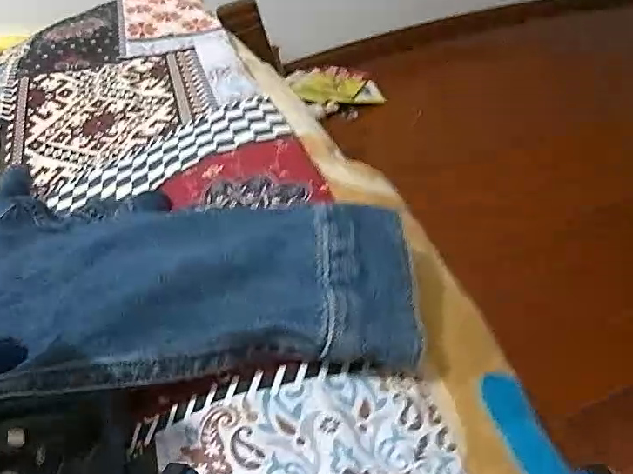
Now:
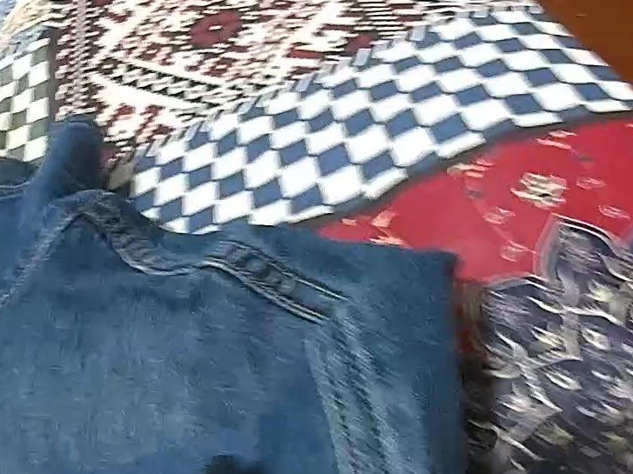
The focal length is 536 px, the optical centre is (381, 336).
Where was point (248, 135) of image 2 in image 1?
[105, 177]
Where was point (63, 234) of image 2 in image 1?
[9, 212]
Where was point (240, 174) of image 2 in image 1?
[98, 194]
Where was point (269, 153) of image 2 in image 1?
[113, 183]
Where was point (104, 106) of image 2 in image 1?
[31, 167]
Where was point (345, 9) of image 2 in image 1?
[168, 110]
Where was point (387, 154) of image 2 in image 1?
[162, 174]
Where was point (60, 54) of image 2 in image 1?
[7, 136]
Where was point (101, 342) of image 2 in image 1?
[27, 256]
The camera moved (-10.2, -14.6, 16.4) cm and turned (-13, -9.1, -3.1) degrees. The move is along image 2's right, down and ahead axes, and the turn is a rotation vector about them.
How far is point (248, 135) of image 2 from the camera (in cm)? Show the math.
In image 1: (105, 177)
Lens distortion: too large to triangulate
Depth by eye: about 22.7 cm
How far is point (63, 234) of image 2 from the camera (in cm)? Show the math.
In image 1: (9, 212)
Lens distortion: too large to triangulate
Depth by eye: about 17.9 cm
